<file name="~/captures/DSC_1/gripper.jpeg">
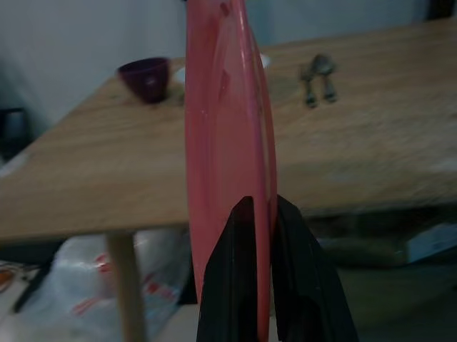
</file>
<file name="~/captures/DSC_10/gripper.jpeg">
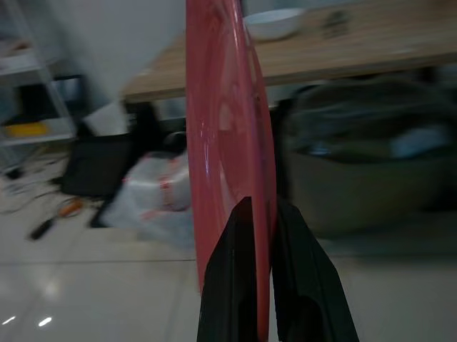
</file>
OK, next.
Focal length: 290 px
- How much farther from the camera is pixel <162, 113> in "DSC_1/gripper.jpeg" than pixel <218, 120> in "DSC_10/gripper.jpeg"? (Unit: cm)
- 29.7 cm
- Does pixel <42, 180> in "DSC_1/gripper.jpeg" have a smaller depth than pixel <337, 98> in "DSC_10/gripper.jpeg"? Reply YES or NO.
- YES
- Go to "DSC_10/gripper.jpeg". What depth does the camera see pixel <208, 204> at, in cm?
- 19.5 cm
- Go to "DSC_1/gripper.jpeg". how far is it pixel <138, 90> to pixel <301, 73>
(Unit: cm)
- 29.2 cm
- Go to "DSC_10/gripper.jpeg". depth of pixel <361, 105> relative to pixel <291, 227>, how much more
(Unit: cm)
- 76.9 cm
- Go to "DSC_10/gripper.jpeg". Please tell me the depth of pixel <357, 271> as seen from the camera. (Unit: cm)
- 85.9 cm
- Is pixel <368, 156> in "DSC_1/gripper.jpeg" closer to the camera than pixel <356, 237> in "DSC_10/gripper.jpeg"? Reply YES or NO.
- YES
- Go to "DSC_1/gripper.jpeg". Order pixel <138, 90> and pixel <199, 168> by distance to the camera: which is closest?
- pixel <199, 168>
